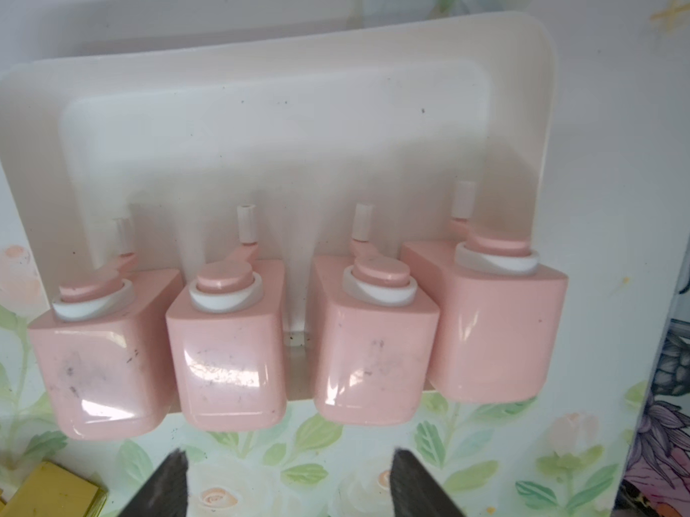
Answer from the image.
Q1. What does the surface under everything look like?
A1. It's a pale surface printed with flowers and green leaves.

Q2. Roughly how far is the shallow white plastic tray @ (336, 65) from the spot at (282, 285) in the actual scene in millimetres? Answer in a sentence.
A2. Between the shallow white plastic tray @ (336, 65) and the spot at (282, 285), the distance is 118 mm.

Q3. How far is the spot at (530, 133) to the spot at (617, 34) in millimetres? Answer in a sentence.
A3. In the real scene, the spot at (530, 133) and the spot at (617, 34) are separated by 85 mm, point to point.

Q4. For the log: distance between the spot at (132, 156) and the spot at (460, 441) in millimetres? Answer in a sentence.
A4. In the real scene, the spot at (132, 156) and the spot at (460, 441) are separated by 318 mm, point to point.

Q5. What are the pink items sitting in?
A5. a white tray

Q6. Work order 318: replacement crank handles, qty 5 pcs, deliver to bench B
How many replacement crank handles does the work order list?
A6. 5 pcs

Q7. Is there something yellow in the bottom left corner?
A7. Yes, there's a yellow object in that corner.

